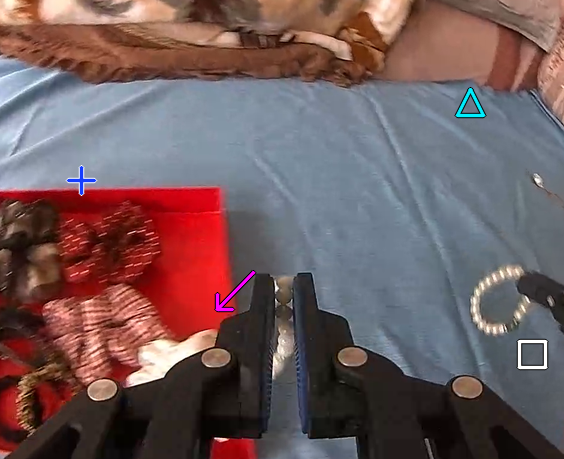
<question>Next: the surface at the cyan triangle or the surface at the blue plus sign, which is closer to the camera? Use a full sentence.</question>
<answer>For the surface at the cyan triangle versus the surface at the blue plus sign, closer to the camera is the surface at the blue plus sign.</answer>
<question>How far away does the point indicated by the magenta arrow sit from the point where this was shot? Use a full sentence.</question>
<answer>The picture puts the point indicated by the magenta arrow at a depth of 29.9 centimetres.</answer>
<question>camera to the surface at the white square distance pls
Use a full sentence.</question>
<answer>From the viewpoint of this photo, the surface at the white square is 31.3 centimetres away.</answer>
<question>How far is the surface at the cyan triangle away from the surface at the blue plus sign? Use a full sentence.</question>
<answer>The real-world distance between the surface at the cyan triangle and the surface at the blue plus sign is approximately 62.4 centimetres.</answer>
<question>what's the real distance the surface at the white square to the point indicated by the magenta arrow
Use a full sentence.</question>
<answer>A straight line from the surface at the white square to the point indicated by the magenta arrow would be 32.7 centimetres long.</answer>
